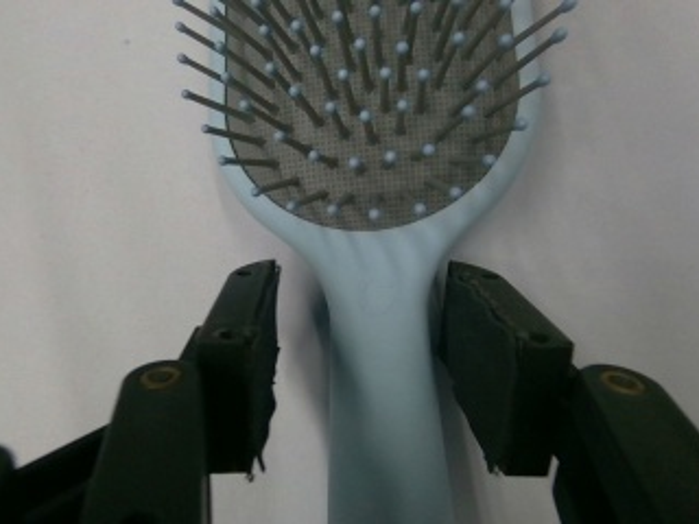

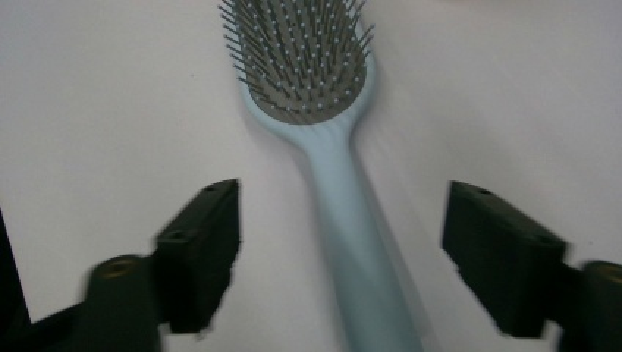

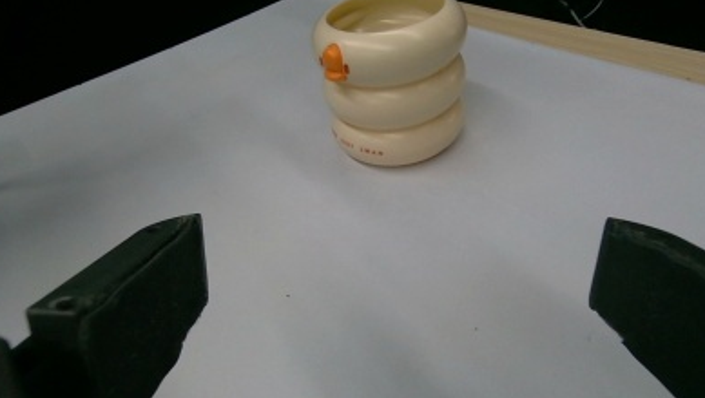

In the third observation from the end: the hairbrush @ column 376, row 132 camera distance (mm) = 84
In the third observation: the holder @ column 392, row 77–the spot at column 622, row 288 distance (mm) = 186
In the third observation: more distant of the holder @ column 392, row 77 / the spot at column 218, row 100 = spot at column 218, row 100
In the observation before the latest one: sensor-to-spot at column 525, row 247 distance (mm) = 65
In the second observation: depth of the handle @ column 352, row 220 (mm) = 151
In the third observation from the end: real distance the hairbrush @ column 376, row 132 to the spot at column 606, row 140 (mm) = 65
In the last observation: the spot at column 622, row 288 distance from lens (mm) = 77
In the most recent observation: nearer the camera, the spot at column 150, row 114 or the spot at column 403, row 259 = spot at column 403, row 259
